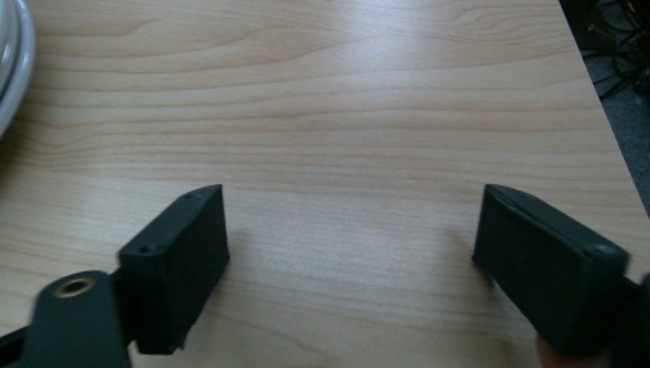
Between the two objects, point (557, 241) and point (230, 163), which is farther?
point (230, 163)

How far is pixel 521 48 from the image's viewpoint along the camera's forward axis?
15.1cm

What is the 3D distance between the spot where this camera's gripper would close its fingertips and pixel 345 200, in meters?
0.002

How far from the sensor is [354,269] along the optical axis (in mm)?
102

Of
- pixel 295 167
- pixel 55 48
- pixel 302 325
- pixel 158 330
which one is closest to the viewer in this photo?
pixel 158 330

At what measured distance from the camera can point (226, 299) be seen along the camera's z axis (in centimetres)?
9.7

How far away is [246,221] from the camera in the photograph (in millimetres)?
109

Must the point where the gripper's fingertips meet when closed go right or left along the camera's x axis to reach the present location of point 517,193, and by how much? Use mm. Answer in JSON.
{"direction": "right", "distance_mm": 39}

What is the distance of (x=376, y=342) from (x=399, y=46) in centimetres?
12.3

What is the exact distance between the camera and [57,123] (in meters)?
0.13

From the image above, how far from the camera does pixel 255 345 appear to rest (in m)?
0.09

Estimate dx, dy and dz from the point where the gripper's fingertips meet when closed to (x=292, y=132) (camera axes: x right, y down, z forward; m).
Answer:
(-0.021, -0.026, 0.014)

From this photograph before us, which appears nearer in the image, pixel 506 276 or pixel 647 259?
pixel 506 276

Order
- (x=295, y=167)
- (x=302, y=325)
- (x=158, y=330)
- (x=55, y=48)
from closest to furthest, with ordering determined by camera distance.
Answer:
1. (x=158, y=330)
2. (x=302, y=325)
3. (x=295, y=167)
4. (x=55, y=48)

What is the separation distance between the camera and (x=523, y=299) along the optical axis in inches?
2.87

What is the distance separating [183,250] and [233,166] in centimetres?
5.7

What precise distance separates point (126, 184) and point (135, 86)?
4.7 centimetres

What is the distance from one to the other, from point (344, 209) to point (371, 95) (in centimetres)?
5.2

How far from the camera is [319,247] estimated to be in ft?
0.34

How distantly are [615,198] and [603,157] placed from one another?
0.02 m

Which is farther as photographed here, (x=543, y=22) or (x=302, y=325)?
(x=543, y=22)

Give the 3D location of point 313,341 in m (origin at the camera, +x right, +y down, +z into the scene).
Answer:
(-0.003, 0.044, 0.092)

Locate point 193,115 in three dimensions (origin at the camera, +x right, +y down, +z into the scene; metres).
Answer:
(-0.051, -0.027, 0.130)

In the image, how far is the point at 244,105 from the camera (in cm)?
13.3

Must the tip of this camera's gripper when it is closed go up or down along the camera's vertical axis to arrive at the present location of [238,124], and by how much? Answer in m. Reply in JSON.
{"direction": "up", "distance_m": 0.029}

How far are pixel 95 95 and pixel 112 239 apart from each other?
0.07 meters

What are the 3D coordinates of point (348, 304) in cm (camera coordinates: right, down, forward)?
(0.7, 3.5, 9.7)
